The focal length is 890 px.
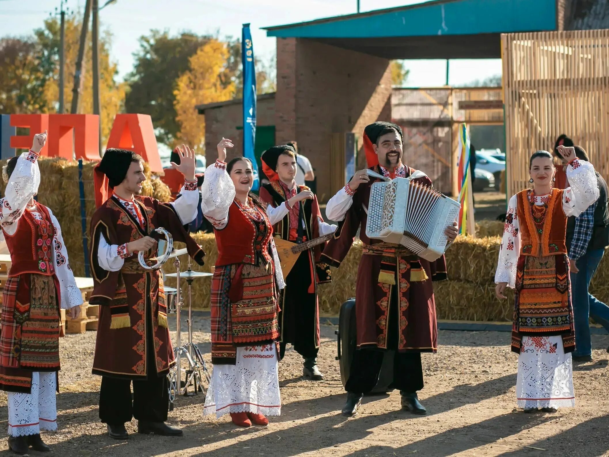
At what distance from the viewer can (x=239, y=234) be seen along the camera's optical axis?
19.2 feet

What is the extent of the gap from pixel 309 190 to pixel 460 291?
3725 millimetres

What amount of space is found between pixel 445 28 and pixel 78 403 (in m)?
15.0

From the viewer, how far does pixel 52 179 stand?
511 inches

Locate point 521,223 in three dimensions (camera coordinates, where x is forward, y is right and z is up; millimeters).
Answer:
(6246, 1521, 35)

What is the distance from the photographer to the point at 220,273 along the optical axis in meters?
5.92

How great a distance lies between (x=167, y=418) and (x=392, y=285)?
5.79 ft

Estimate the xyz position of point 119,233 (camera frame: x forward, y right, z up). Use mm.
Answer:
(5430, -1127, -29)

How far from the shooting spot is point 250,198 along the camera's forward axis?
6125 millimetres

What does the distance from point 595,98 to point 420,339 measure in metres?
7.47

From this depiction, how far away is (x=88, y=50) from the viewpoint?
39.5 metres

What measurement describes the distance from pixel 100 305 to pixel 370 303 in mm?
1829

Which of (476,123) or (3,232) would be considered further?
(476,123)

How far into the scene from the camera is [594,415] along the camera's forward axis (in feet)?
19.9

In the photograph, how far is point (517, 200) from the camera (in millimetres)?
6286

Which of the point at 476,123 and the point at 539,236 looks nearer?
the point at 539,236

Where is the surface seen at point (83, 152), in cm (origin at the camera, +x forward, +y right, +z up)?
(1516, -376, 129)

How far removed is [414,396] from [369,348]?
503mm

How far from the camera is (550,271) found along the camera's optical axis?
6.12 m

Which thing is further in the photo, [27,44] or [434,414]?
[27,44]

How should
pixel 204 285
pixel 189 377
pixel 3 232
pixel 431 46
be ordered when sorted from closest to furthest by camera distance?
1. pixel 3 232
2. pixel 189 377
3. pixel 204 285
4. pixel 431 46

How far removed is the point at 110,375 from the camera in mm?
5466

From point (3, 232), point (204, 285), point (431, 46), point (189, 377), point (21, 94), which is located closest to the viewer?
point (3, 232)
